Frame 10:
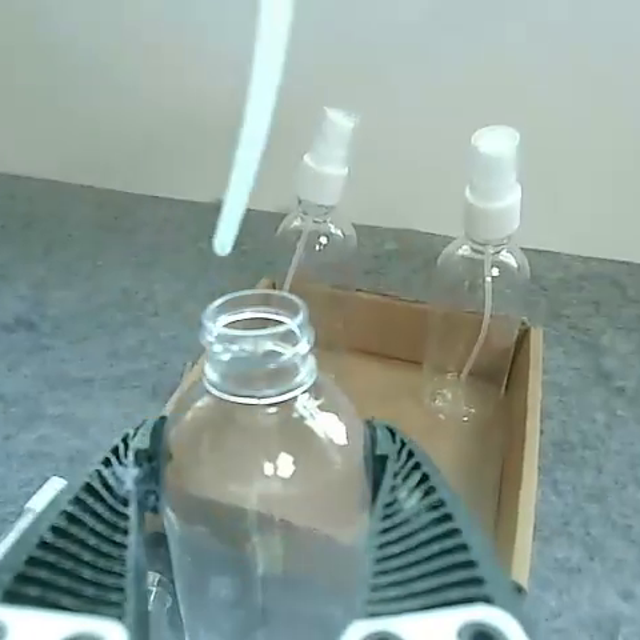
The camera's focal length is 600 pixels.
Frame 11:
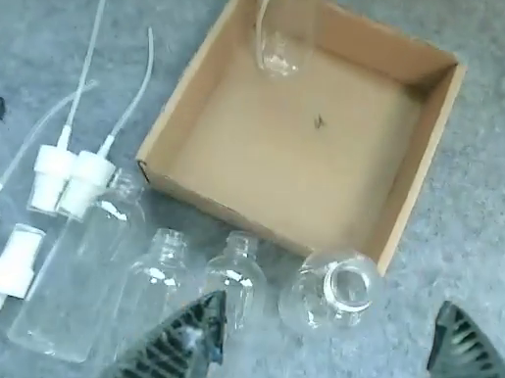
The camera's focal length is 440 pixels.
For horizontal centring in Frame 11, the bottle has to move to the right.
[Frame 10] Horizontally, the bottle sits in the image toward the right.
